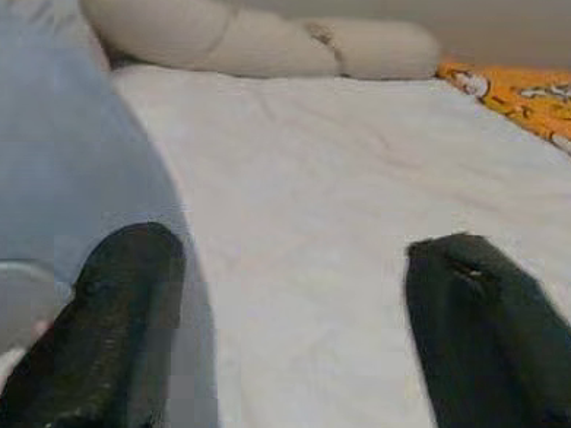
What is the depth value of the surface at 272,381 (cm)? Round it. 41 cm
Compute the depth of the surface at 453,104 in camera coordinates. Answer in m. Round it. 1.09 m
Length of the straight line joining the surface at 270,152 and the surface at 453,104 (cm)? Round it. 46 cm
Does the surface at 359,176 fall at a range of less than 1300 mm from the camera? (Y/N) Y
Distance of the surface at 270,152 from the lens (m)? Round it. 0.78 m
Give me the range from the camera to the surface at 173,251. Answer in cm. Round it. 10 cm
